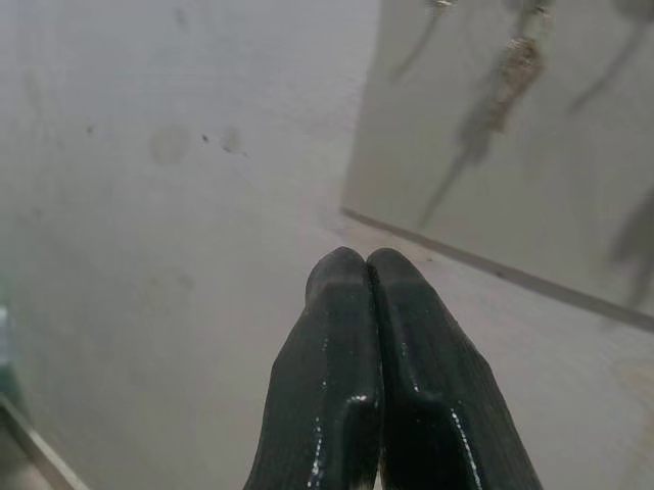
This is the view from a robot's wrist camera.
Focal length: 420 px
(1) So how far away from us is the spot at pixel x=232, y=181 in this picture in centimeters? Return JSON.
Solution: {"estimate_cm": 44.1}
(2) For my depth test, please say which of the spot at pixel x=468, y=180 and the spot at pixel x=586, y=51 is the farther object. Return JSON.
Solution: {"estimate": "spot at pixel x=468, y=180"}
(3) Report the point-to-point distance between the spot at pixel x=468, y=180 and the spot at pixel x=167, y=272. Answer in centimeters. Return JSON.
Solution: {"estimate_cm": 40.6}
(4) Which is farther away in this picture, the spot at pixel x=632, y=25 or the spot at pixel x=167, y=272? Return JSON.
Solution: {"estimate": "spot at pixel x=167, y=272"}
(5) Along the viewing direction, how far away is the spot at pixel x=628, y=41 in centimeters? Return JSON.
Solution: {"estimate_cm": 23.4}
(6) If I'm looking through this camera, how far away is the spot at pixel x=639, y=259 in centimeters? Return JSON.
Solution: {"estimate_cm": 25.4}
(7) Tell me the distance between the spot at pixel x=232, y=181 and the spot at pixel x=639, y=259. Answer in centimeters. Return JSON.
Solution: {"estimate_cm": 35.6}
